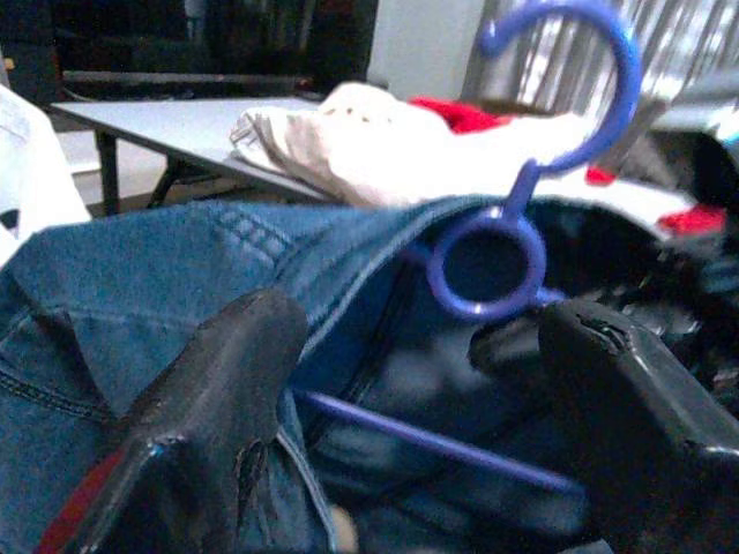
In this image, the depth of pixel x=573, y=377 is roughly 0.083 m.
In this image, the depth of pixel x=20, y=164 is roughly 0.582 m.
In this image, the depth of pixel x=177, y=150 is roughly 0.704 m.
In this image, the depth of pixel x=385, y=200 is roughly 0.559 m.
In this image, the depth of pixel x=127, y=128 is roughly 0.766 m.
